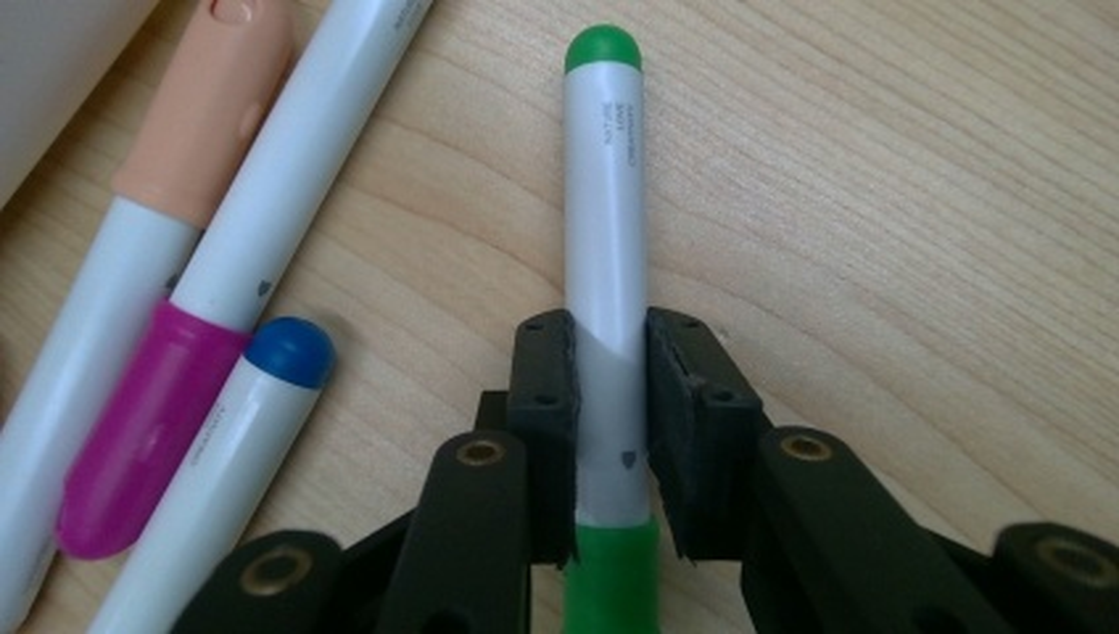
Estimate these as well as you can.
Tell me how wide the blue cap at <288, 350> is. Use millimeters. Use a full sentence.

Side to side, the width of the blue cap at <288, 350> is about 13 mm.

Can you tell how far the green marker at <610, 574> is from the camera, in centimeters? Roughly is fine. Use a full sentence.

The green marker at <610, 574> is at a depth of 8 cm.

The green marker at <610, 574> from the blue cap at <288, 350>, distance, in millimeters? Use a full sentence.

Taking depth into account, the green marker at <610, 574> and the blue cap at <288, 350> are 65 mm apart.

